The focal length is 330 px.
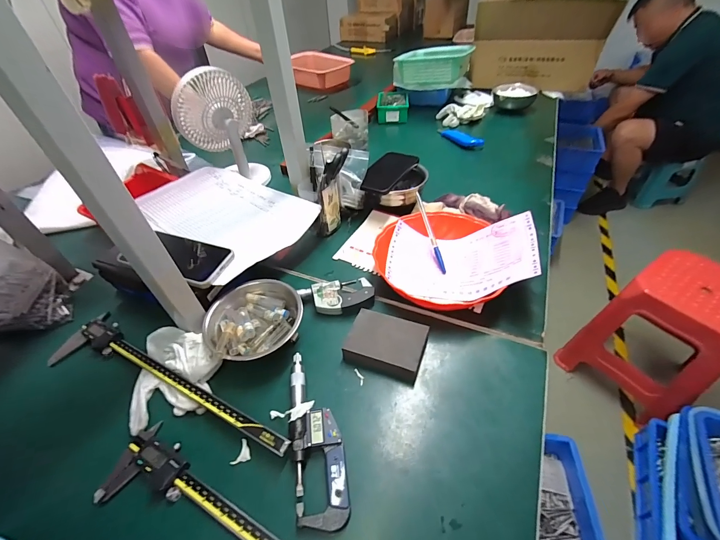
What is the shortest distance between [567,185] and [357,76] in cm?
133.5

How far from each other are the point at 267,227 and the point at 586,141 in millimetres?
2009

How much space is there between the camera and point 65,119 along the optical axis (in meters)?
0.26

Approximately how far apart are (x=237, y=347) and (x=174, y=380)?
0.09m

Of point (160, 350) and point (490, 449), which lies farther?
point (160, 350)

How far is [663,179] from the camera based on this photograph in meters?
1.99

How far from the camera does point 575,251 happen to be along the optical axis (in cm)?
171.7

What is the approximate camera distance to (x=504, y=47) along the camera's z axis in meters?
1.16

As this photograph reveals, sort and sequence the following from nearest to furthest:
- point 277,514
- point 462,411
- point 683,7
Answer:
point 277,514, point 462,411, point 683,7

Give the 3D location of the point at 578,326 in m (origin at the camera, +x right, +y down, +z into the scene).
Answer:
(0.893, 0.231, 1.331)

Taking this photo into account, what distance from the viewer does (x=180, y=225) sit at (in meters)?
0.55

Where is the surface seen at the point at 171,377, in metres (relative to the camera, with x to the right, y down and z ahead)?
(-0.241, 0.138, 0.417)

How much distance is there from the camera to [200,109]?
0.68 meters

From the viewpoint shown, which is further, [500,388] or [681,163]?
[681,163]

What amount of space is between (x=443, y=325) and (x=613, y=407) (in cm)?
111.0

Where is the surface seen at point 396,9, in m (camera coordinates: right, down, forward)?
(0.249, -1.776, 2.217)

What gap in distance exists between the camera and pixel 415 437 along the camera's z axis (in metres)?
0.36

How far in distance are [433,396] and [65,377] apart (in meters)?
0.51

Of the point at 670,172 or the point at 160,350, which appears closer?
the point at 160,350

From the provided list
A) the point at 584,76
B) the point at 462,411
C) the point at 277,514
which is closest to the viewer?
the point at 277,514

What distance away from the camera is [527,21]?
1065mm

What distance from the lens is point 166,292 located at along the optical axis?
0.38 metres

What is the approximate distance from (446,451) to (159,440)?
0.32 m
